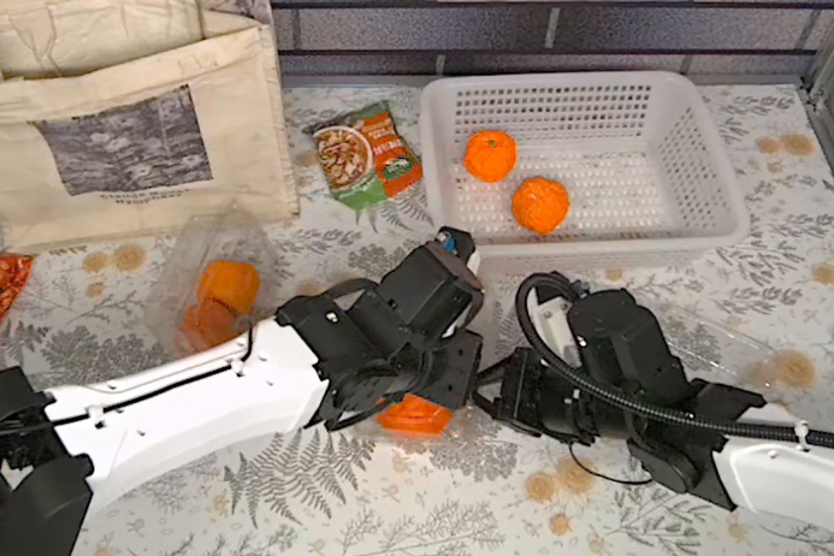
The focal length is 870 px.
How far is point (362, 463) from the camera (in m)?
0.894
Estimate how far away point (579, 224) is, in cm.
108.2
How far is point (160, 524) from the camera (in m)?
0.857
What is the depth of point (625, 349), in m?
0.664
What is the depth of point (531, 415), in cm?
75.9
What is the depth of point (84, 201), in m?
1.028
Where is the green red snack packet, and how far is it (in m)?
(365, 159), 1.136 m
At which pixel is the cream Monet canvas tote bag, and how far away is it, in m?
(112, 104), 0.884 m
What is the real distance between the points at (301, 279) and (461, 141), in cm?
28.0
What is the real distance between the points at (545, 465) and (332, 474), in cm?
21.8
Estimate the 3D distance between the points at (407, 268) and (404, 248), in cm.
41.1
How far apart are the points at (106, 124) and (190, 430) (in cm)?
47.8
